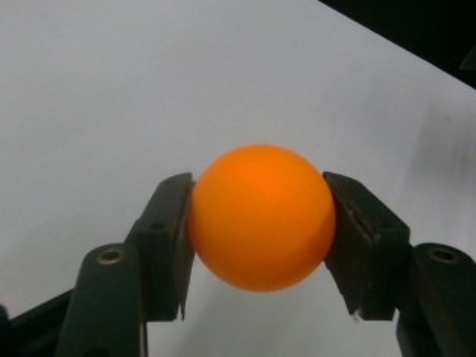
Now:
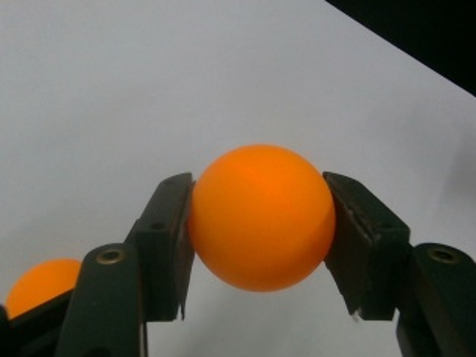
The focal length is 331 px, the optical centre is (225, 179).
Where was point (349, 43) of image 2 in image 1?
[302, 19]
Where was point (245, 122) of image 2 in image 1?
[183, 113]
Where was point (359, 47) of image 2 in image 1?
[314, 24]
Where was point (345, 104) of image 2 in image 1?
[299, 85]
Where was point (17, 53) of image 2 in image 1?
out of view
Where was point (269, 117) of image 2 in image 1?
[212, 106]
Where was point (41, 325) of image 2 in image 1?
on the gripper
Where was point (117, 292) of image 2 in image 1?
on the gripper
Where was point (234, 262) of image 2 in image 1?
on the gripper
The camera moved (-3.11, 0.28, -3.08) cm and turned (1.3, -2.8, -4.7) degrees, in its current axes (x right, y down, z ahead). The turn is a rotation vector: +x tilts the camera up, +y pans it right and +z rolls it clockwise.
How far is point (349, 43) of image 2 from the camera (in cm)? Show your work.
Same point in image 1: (302, 19)
Lens distortion: small
Without the rotation = (302, 19) rotated by (-1.3, 2.8, 4.7) degrees = (331, 34)
Disparity in x = 331 - 349 = -18 px
Pixels from centre = 331 - 225 = 106 px
Depth = (focal length * move right - pixels from centre * move ahead) / disparity = (331 * (-3.11) - 106 * (-3.08)) / (-18) = (-1029.41 - (-326.48)) / (-18) = -702.93 / (-18) = 39.1 cm
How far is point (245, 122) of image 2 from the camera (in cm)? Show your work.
Same point in image 1: (183, 113)
Lens distortion: small
Without the rotation = (183, 113) rotated by (-1.3, 2.8, 4.7) degrees = (205, 119)
Disparity in x = 205 - 245 = -40 px
Pixels from centre = 205 - 225 = -20 px
Depth = (focal length * move right - pixels from centre * move ahead) / disparity = (331 * (-3.11) - (-20) * (-3.08)) / (-40) = (-1029.41 - 61.6) / (-40) = -1091.01 / (-40) = 27.3 cm
